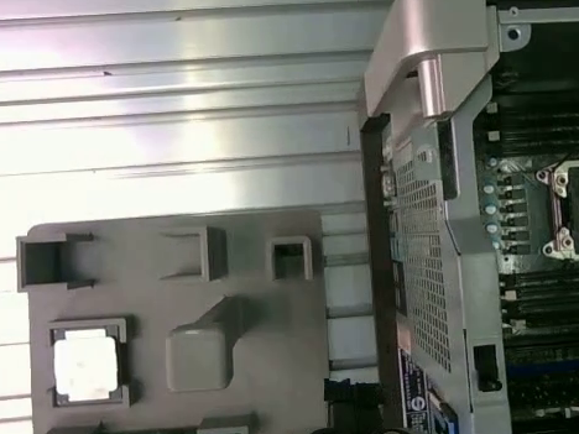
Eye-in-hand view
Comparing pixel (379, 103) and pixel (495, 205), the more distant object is pixel (495, 205).
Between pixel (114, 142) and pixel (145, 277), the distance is eleven centimetres.
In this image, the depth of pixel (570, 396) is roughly twenty-nine centimetres.
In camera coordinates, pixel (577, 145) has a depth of thirty-five centimetres.
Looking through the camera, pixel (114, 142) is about thirty-eight centimetres away.
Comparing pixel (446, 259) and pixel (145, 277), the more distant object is pixel (145, 277).
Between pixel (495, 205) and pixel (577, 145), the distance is eight centimetres.
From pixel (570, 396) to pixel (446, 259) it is fifteen centimetres.
